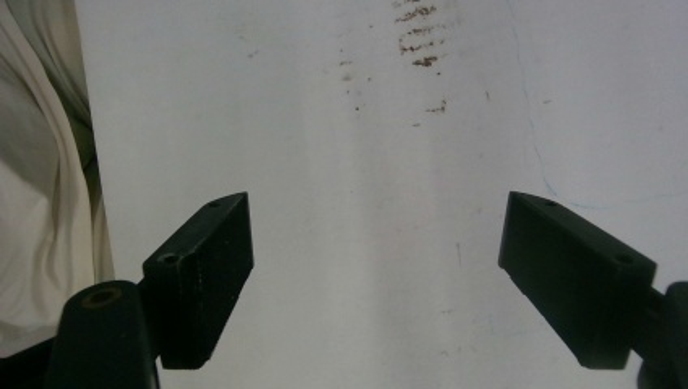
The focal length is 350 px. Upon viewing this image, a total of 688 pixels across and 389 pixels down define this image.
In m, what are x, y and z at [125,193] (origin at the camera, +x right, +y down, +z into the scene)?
(-0.153, 0.000, 0.246)

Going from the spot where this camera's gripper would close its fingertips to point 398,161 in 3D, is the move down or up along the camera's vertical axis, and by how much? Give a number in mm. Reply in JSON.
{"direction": "up", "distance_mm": 29}

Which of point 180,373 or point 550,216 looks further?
point 180,373

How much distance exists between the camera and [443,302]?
0.23 metres

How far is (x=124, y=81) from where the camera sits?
0.25 metres

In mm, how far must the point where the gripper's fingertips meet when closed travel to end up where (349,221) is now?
125

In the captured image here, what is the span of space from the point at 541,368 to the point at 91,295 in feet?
0.85

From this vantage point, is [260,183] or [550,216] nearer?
[550,216]

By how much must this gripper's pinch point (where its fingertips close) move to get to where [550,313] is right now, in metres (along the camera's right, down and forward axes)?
(0.041, 0.022, -0.028)

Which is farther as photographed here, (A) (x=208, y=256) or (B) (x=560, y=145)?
(B) (x=560, y=145)

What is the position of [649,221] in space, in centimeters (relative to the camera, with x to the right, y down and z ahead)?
(19.9, 1.8, 22.8)

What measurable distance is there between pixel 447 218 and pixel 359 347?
10.4cm

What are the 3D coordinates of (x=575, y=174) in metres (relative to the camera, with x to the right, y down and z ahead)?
(0.153, -0.013, 0.231)

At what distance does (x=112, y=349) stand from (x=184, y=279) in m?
0.02

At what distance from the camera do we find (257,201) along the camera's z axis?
0.790ft

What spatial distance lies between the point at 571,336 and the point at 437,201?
0.16 m

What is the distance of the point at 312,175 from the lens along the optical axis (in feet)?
0.79

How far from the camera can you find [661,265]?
227mm

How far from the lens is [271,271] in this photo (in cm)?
23.9

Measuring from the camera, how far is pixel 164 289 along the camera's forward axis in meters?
0.07

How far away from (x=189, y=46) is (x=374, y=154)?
0.15 m

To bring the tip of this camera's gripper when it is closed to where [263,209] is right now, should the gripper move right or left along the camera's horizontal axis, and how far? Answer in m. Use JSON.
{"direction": "left", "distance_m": 0.063}

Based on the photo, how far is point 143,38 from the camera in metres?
0.25

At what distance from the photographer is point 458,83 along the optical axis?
236 mm

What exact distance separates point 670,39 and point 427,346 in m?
0.26
